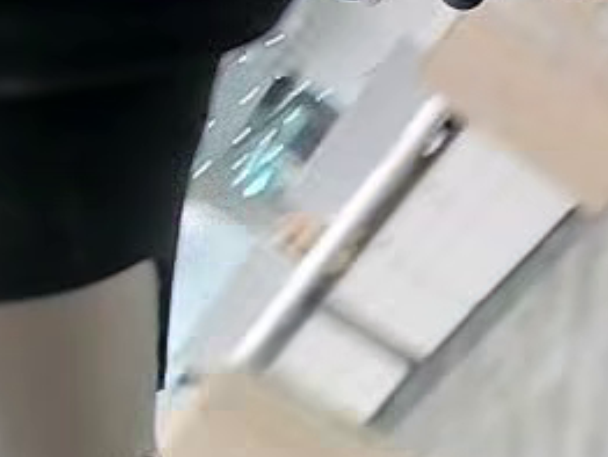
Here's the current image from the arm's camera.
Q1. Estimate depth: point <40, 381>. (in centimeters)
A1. Around 6.6 cm.

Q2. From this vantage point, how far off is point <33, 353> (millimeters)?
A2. Around 64 mm.

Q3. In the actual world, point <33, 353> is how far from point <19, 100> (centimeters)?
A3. Around 2.2 cm.

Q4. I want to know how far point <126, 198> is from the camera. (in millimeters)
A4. Around 61 mm.

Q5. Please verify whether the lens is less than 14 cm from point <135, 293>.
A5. Yes.

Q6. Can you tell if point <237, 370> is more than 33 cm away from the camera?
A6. No.

